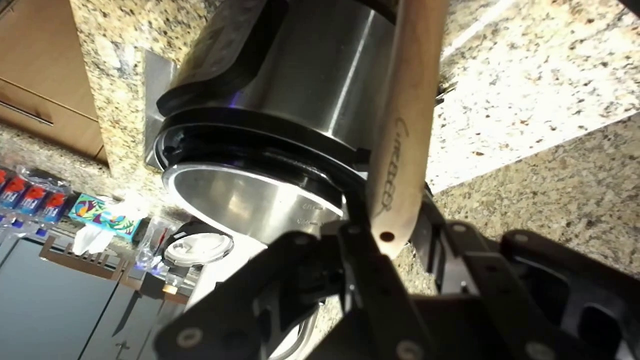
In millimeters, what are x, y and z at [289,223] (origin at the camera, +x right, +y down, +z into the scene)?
(-37, 48, 413)

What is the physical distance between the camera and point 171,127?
0.277m

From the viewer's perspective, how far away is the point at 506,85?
397mm

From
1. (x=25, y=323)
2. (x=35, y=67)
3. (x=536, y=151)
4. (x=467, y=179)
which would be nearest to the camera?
(x=536, y=151)

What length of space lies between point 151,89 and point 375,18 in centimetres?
43.9

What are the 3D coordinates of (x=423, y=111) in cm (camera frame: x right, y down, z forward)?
(4.0, -2.8, 14.6)

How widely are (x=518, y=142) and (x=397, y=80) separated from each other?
38.9 cm

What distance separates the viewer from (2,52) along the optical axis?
110.5cm

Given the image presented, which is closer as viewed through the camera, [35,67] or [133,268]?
[35,67]

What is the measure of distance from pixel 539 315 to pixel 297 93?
8.48 inches

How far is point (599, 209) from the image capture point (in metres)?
0.371

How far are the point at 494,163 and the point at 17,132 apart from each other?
4.085 ft

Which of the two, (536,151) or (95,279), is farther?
(95,279)

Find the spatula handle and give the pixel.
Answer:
(408,129)

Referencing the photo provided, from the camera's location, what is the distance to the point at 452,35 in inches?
14.24

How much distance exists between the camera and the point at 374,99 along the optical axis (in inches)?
11.39

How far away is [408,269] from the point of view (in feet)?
1.968

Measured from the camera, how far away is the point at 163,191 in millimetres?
1081
